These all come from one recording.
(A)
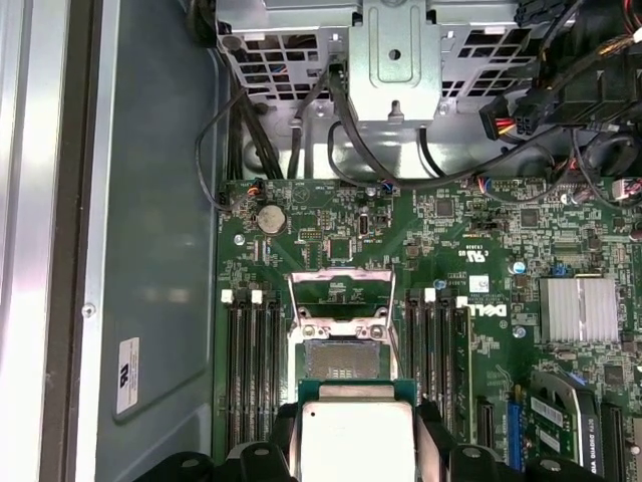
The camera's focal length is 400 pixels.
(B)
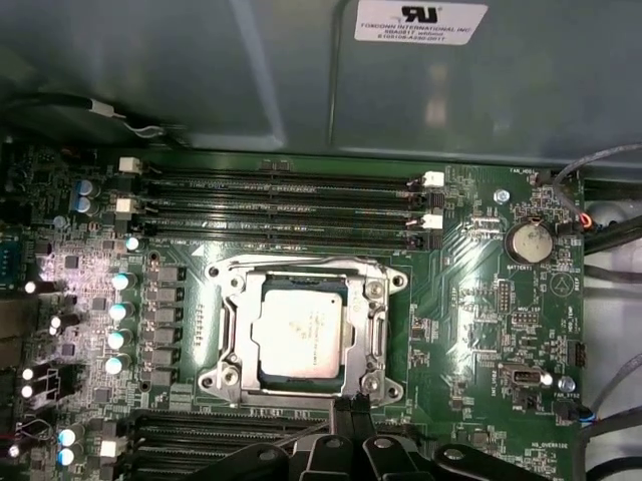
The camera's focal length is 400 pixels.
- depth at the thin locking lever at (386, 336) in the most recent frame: 196 mm.
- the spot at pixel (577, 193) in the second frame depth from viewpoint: 206 mm.
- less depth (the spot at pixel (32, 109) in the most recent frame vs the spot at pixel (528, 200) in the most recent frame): The spot at pixel (32, 109) in the most recent frame.
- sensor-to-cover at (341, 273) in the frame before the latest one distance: 252 mm.
